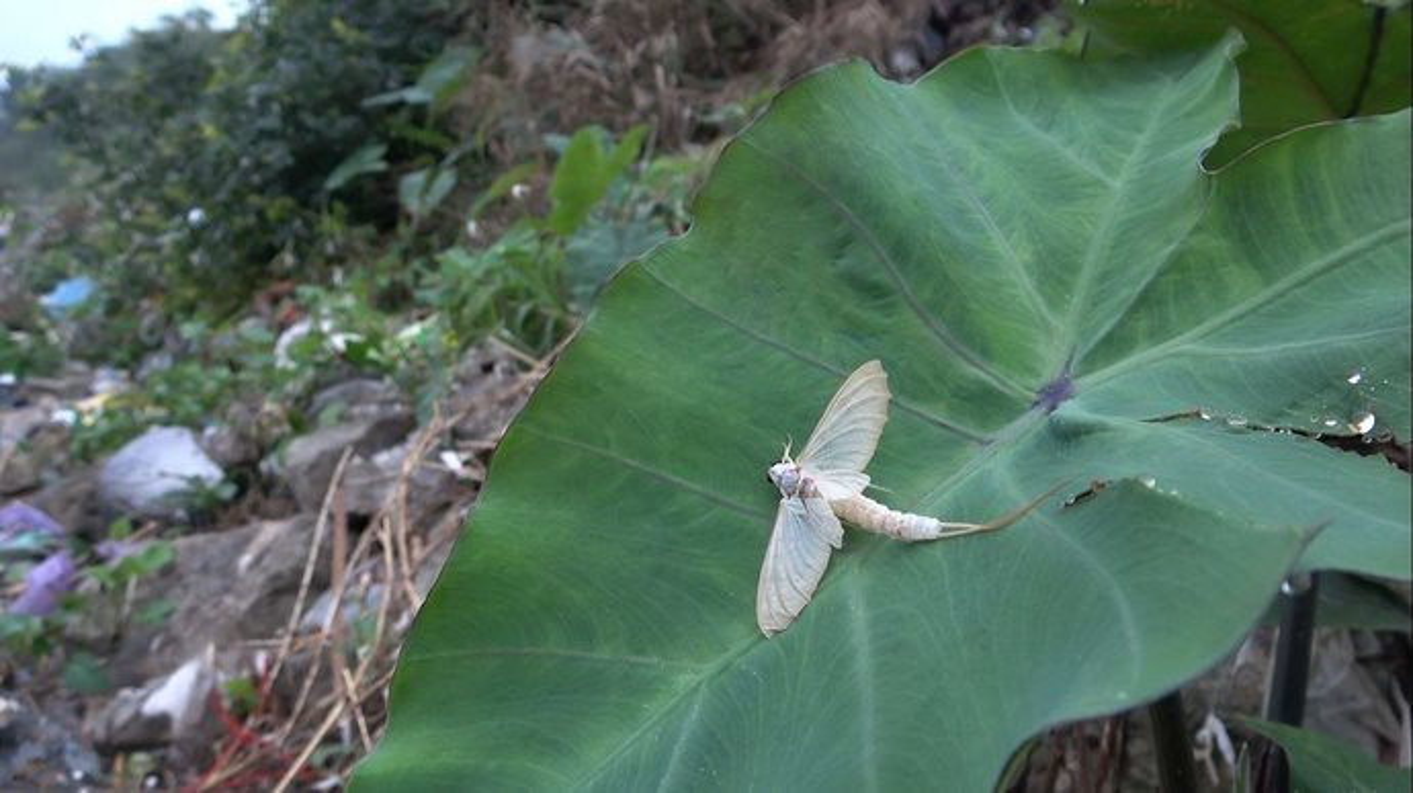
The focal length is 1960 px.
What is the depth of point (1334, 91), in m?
1.15
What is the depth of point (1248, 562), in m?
0.72
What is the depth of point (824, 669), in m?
0.83
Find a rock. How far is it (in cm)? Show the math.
Location: (220, 593)
Endpoints: (109, 669), (326, 533)
Apparent span = √((326 − 109)² + (669 − 533)²) = 256 px
Actual span ≈ 28.0 cm
Distance from the camera = focal length × actual span ÷ apparent span = 1960 × 28.0 ÷ 256 = 214.4 cm
